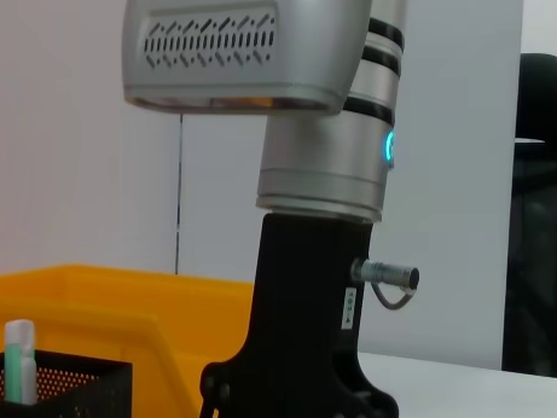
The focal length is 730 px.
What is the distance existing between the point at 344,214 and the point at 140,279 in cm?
33.1

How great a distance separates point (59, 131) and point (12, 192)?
0.084m

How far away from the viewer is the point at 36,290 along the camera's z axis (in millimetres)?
572

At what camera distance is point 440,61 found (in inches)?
32.04

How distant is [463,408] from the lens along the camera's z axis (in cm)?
65.1

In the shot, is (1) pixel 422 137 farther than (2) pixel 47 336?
Yes

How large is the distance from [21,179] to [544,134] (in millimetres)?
1180

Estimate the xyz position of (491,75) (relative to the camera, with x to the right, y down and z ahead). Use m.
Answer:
(0.232, -0.146, 0.799)

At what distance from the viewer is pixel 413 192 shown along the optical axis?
830 millimetres

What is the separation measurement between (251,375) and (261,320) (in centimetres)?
2.2

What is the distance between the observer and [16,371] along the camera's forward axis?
365 millimetres

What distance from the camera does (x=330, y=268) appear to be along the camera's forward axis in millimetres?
278

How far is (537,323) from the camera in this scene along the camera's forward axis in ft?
5.038

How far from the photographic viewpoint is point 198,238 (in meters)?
0.915

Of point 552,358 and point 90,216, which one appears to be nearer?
point 90,216

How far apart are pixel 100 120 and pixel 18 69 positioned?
123 millimetres

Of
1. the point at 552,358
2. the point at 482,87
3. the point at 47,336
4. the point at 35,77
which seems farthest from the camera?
the point at 552,358

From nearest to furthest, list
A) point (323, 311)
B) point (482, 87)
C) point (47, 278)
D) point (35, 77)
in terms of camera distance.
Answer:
point (323, 311)
point (47, 278)
point (35, 77)
point (482, 87)

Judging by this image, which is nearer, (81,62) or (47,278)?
(47,278)

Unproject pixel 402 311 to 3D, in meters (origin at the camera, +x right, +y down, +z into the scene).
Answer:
(0.143, 0.118, 0.842)

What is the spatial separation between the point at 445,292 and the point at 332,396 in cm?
57.5

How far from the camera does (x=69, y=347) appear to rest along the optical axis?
451 millimetres

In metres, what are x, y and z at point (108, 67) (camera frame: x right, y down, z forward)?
(-0.177, -0.148, 0.778)
